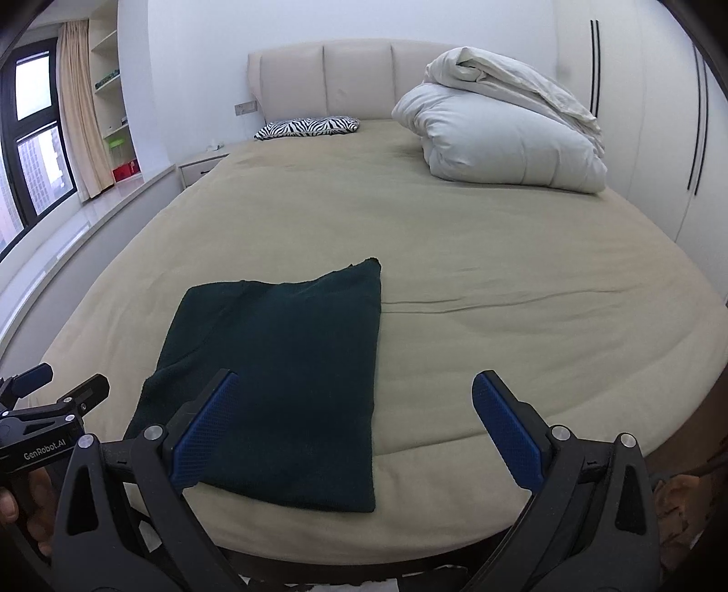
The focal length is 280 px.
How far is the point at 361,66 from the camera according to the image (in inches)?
54.24

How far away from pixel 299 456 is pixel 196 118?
2.516 meters

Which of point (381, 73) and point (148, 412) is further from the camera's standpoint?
point (381, 73)

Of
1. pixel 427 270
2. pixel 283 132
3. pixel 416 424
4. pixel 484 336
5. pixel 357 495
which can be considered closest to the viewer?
pixel 357 495

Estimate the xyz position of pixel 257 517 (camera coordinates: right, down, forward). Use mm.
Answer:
(-76, 170, 158)

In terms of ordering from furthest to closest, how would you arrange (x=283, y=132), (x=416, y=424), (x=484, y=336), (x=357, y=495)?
(x=283, y=132) → (x=484, y=336) → (x=416, y=424) → (x=357, y=495)

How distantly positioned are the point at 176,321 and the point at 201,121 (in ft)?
7.458

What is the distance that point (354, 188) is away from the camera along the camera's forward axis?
2.104 ft

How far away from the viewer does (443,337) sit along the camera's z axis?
0.297m

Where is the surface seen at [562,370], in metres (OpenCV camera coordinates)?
(0.233, 0.083, 0.249)

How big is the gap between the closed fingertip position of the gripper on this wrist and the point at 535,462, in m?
0.087

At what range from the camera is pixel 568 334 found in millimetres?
282

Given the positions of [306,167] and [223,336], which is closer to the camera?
[223,336]

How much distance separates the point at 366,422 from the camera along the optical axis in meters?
0.212

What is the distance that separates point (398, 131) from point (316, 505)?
156.6 cm

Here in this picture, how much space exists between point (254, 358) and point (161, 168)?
2.264 m

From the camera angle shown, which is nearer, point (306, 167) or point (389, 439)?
point (389, 439)

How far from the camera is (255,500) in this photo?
0.552 feet

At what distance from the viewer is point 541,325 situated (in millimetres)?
297

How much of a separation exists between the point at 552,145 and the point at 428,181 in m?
0.364

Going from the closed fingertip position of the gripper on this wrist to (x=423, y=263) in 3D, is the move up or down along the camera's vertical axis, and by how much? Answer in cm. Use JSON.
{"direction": "up", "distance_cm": 8.5}

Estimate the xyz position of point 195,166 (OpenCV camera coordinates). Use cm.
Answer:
(-117.5, -94.5, 164.8)

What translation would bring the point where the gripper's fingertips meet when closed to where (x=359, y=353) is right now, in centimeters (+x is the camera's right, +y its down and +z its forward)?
(0.1, 1.8, 13.7)

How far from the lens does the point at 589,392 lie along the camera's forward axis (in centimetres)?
22.5

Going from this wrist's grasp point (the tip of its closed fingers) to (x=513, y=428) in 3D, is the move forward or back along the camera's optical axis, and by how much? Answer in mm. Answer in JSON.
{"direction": "back", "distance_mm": 54}

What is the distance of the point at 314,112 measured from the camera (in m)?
1.594

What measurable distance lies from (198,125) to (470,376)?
2.520 meters
